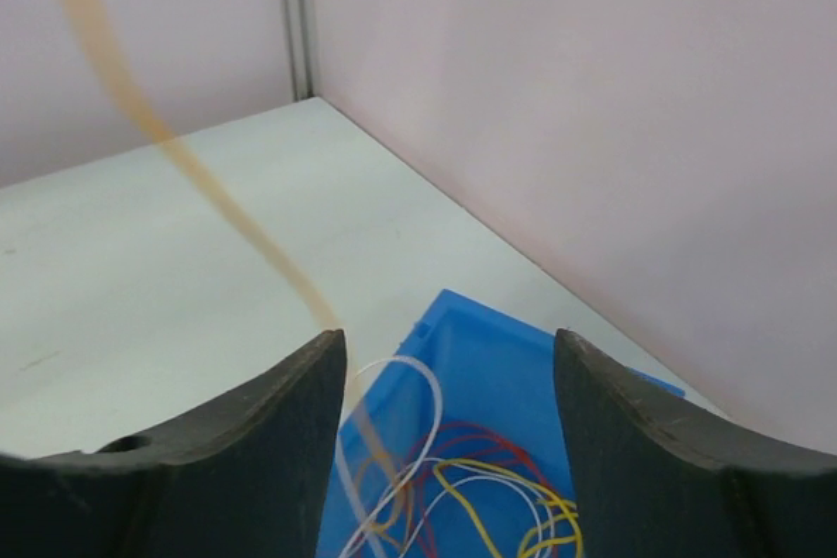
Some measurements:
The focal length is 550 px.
- How far apart are the jaw tips and the blue bin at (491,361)?
- 20.2 centimetres
